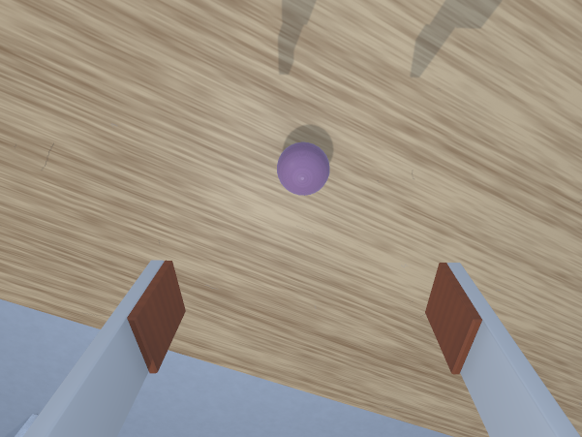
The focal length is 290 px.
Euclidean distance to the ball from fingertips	12.0 cm
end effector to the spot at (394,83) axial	16.0 cm
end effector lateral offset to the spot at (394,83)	right 6.3 cm
